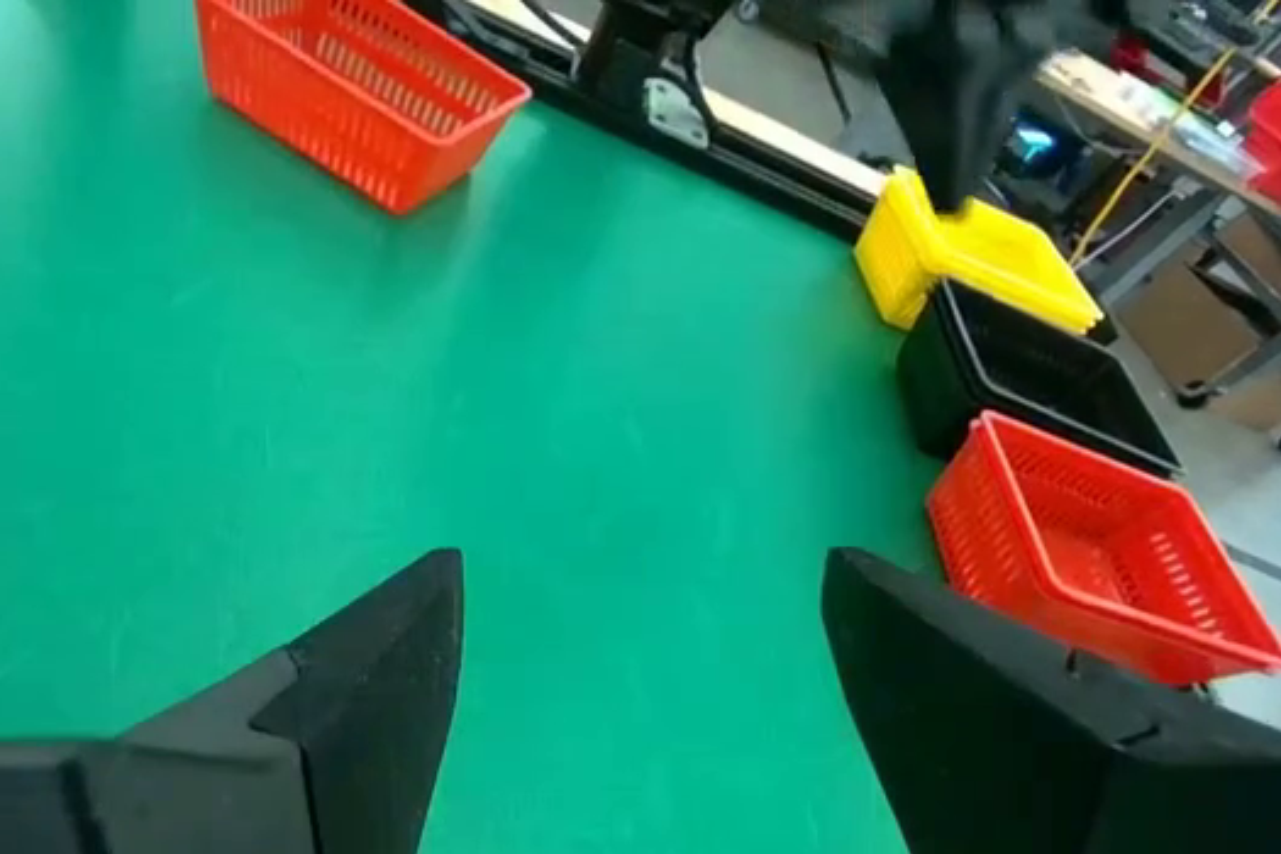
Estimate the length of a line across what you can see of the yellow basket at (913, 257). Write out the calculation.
True size ~ 16.3 cm
Edge pixels: (865, 231), (1086, 330)
Size in the image = sqrt((1086 - 865)**2 + (330 - 231)**2) = 242 px
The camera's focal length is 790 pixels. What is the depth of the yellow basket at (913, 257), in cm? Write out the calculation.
Distance = focal length * true size / size in the image = 790 * 16.3 / 242 = 53.2 cm
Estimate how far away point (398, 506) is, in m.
0.298
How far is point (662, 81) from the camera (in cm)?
59.3
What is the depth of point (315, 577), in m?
0.266
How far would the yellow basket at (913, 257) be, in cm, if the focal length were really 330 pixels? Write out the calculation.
Distance = focal length * true size / size in the image = 330 * 16.3 / 242 = 22.2 cm
